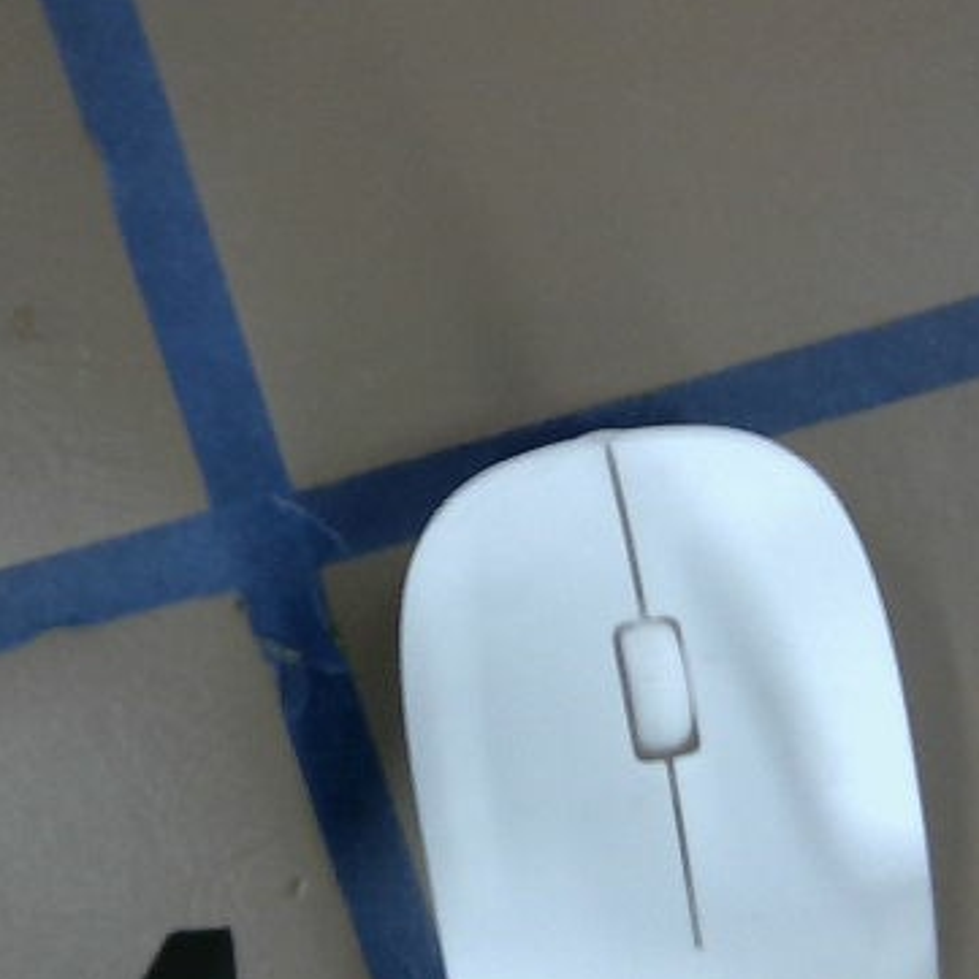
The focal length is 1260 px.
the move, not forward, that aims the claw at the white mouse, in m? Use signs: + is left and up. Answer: (-0.005, +0.032)
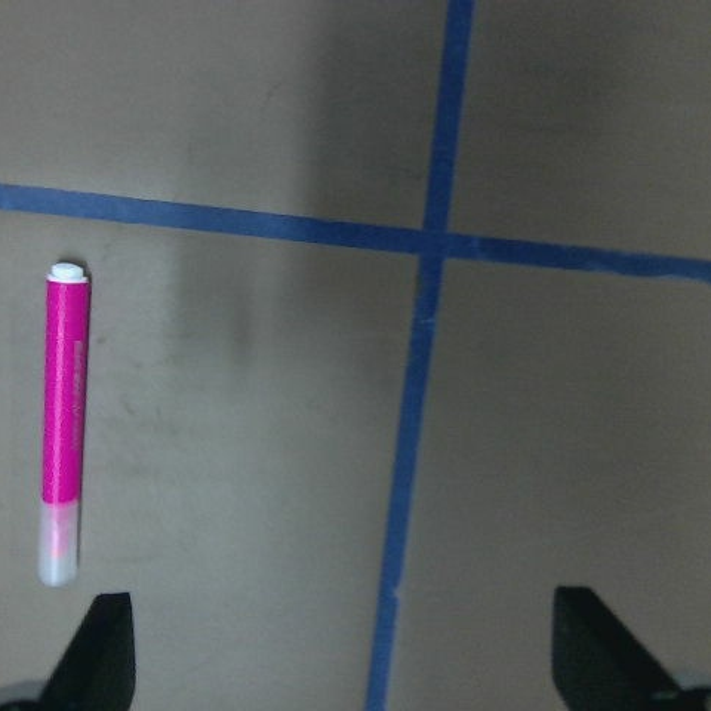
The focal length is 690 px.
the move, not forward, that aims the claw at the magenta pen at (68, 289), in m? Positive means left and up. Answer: (+0.096, +0.072)
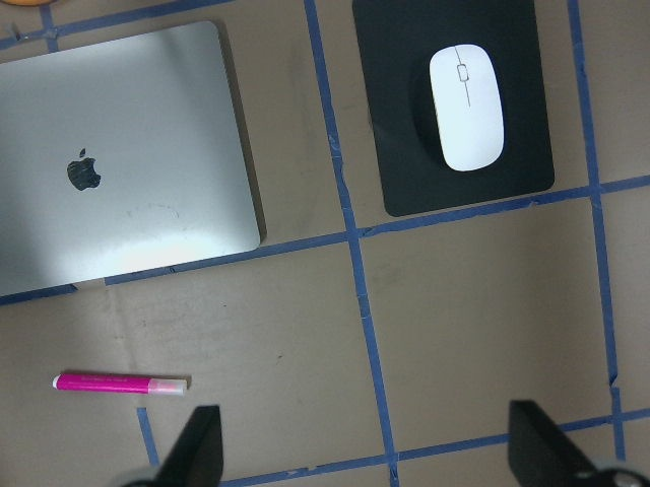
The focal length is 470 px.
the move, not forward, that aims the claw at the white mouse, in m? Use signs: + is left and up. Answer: (-0.106, +0.180)
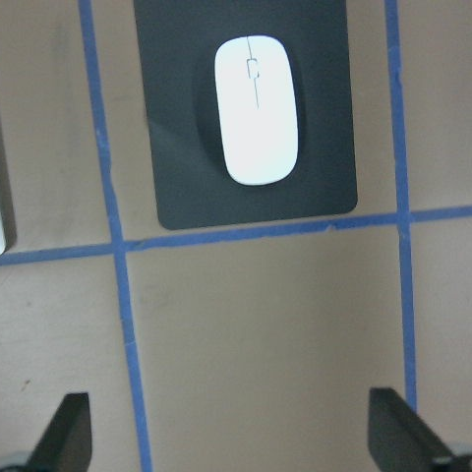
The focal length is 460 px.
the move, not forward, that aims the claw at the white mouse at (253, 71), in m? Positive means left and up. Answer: (-0.032, +0.159)
